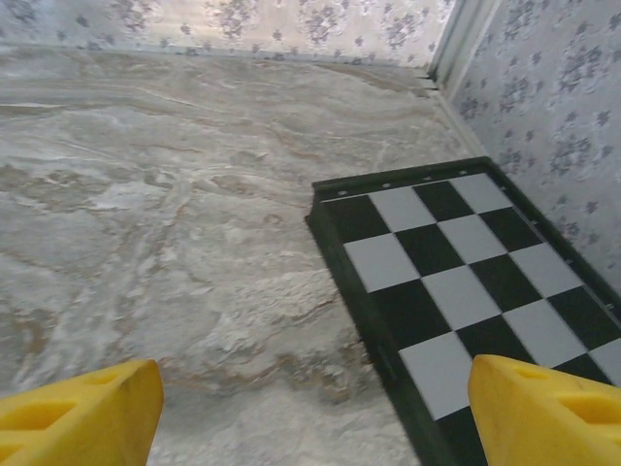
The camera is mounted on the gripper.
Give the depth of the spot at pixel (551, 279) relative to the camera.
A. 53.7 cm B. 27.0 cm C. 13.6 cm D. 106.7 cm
B
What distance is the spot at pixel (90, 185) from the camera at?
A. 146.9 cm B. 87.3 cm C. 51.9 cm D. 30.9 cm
D
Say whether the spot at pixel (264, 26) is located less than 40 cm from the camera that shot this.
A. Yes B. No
B
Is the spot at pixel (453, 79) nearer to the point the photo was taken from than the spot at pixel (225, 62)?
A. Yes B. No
B
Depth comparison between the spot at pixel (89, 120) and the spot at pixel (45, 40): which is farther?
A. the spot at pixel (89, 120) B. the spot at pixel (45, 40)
B
